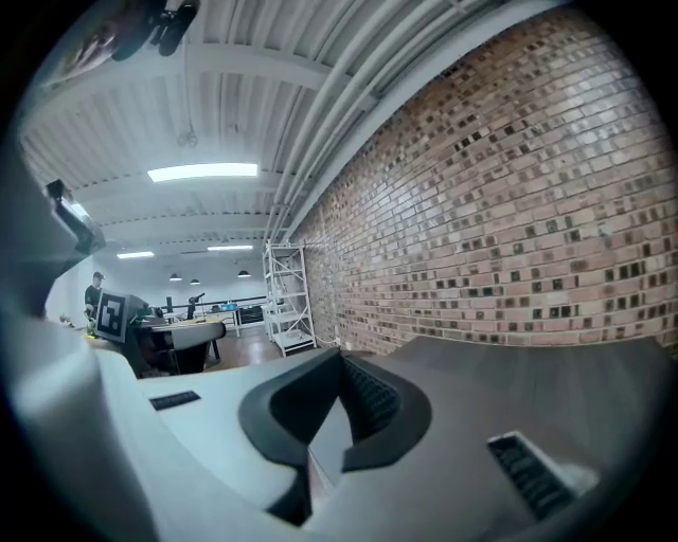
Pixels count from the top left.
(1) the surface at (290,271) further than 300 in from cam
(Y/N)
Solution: N
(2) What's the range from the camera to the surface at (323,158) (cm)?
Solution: 197.6 cm
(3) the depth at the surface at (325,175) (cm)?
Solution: 196.0 cm
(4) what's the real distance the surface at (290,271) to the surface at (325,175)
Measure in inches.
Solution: 66.0 in
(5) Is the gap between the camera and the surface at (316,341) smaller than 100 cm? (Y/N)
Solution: N
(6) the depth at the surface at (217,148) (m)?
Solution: 1.476 m
